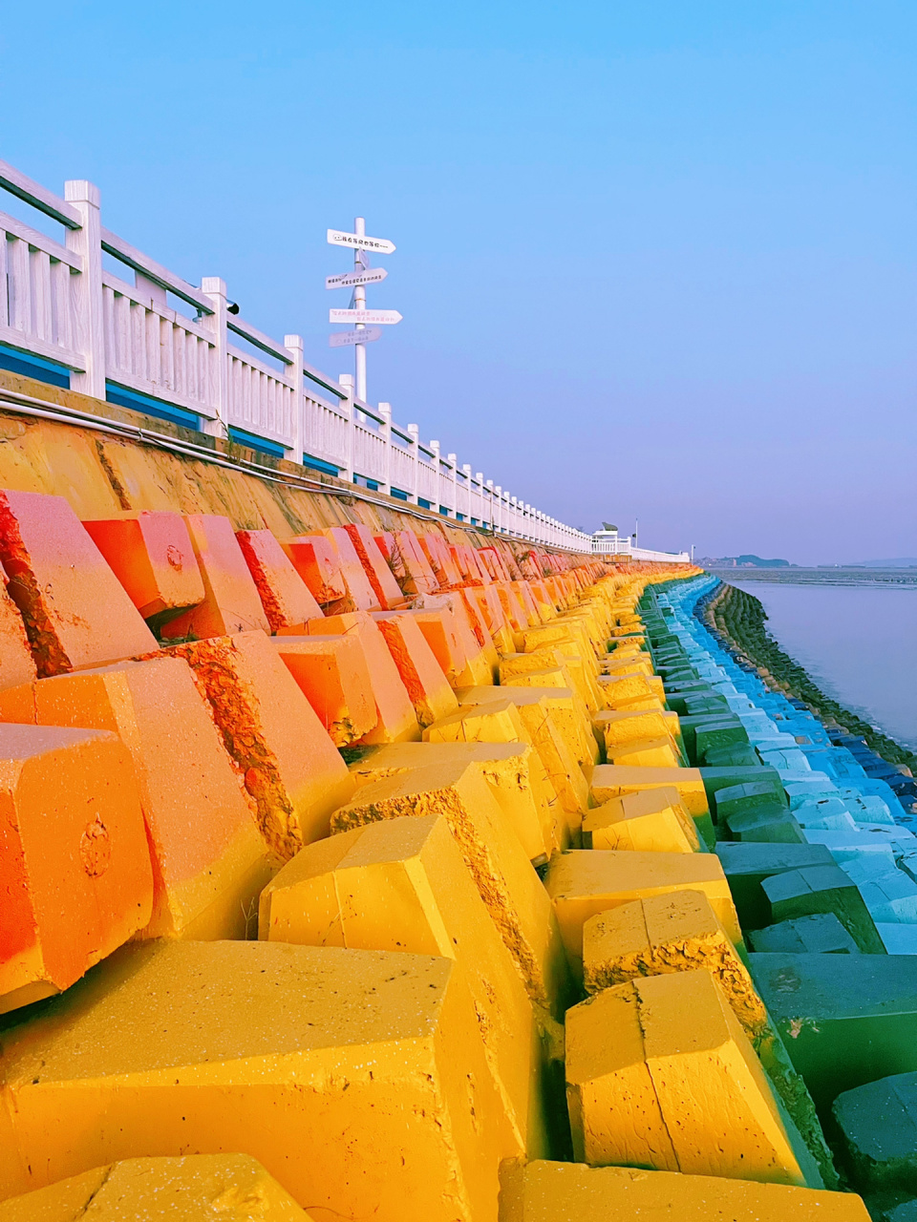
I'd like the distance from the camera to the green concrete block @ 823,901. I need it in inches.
Looks like 163 in.
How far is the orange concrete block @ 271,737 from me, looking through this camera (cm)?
The depth is 317 cm.
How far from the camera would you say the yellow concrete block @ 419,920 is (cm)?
About 261 cm from the camera.
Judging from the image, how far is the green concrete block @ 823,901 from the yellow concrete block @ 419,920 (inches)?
Estimated: 88 in.
